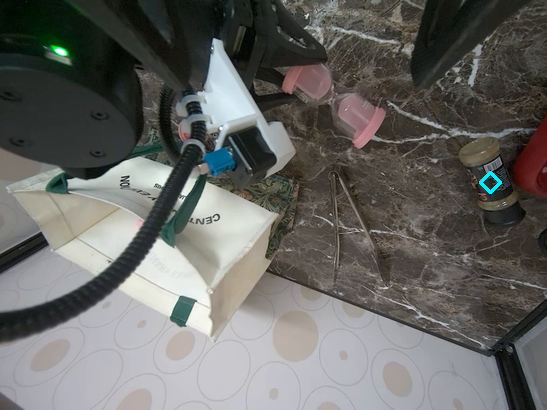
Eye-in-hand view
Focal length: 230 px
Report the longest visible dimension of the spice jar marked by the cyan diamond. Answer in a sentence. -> Based on the photo, the length of the spice jar marked by the cyan diamond is estimated at 113 millimetres.
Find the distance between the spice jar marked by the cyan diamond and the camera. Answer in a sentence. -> The distance between the lens and the spice jar marked by the cyan diamond is 272 millimetres.
